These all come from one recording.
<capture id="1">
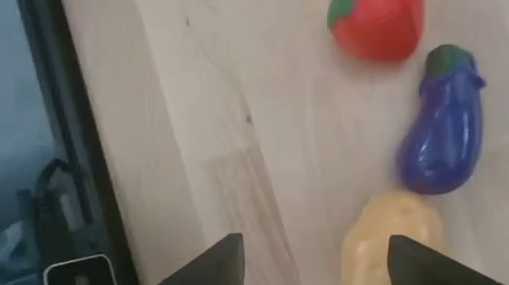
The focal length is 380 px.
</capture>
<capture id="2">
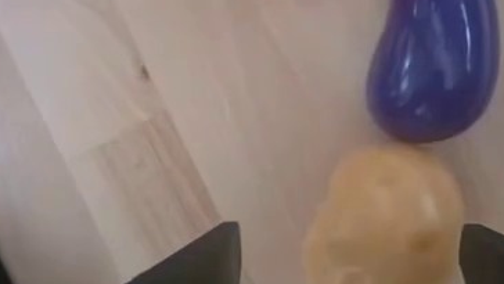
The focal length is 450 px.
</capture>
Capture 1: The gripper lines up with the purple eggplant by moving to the right.
